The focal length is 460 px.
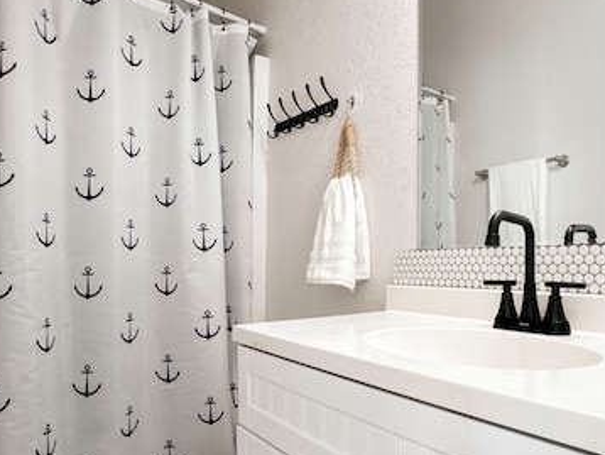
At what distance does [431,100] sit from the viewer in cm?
118

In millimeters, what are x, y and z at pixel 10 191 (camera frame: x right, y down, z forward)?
(-721, -79, 1345)

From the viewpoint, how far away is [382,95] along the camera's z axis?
1.31 meters

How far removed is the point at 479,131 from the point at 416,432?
0.78 metres

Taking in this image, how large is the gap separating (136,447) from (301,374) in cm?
100

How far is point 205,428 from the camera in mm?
1554

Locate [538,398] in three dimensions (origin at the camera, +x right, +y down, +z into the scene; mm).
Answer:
(217, 157, 384)

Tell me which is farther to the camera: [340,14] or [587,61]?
[340,14]

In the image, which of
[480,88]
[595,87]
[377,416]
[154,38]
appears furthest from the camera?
[154,38]

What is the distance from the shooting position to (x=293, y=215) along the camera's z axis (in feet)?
5.37

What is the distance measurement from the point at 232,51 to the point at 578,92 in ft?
4.01

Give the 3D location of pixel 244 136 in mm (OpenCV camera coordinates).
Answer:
(-185, -310, 1730)

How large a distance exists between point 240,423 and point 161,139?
996mm

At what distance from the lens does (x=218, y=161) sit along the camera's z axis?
1664 millimetres

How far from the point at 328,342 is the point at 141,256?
961 millimetres

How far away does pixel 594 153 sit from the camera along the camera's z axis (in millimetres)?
825

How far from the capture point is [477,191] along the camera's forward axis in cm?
105

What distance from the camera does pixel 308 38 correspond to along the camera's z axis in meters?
1.64

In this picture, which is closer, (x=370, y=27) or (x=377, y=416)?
(x=377, y=416)

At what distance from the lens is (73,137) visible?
1.49 m

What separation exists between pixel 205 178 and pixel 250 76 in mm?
491

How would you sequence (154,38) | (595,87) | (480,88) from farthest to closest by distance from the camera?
1. (154,38)
2. (480,88)
3. (595,87)

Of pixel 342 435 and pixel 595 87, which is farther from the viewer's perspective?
pixel 595 87
